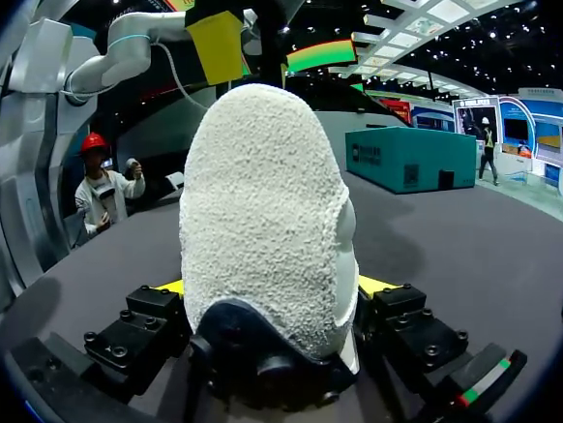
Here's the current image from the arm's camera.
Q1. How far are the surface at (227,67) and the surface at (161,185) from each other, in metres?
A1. It's about 2.97 meters.

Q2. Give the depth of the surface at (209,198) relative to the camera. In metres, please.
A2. Somewhere near 0.06 meters.

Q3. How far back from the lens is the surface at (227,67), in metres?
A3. Roughly 0.08 meters from the viewpoint.

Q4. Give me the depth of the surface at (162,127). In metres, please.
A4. 2.32 meters, roughly.

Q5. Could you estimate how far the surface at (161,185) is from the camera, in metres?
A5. Its depth is about 2.52 meters.

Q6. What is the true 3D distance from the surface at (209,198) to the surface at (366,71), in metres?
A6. My estimate is 7.27 meters.

